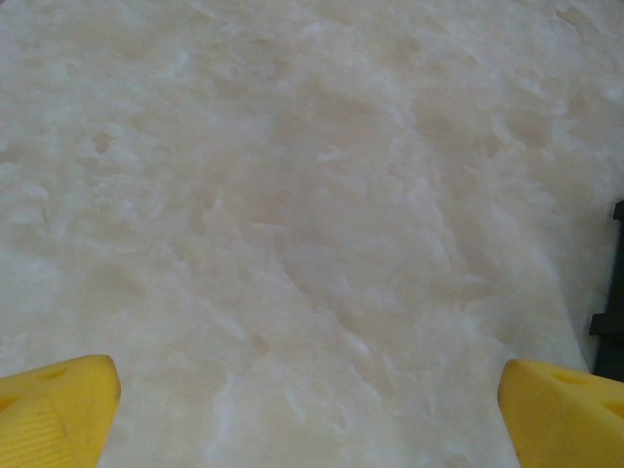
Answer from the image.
Tell me the distance between the camera and the point at (x=212, y=32). I need it in centimeters. Number only.
26.3

How far does the point at (x=148, y=74) sit from the point at (x=137, y=22)? I need it in centimeters. Number only.
4.4

Which of these two is further from the camera: the point at (x=15, y=229), the point at (x=137, y=22)?
point at (x=137, y=22)

Could you estimate how much farther the point at (x=465, y=186) is from the camera than the point at (x=247, y=370)? I need it in centimeters. Number only.
6.3

What's the depth to the point at (x=148, y=74)? I need it in centimeters. Number only.
24.3

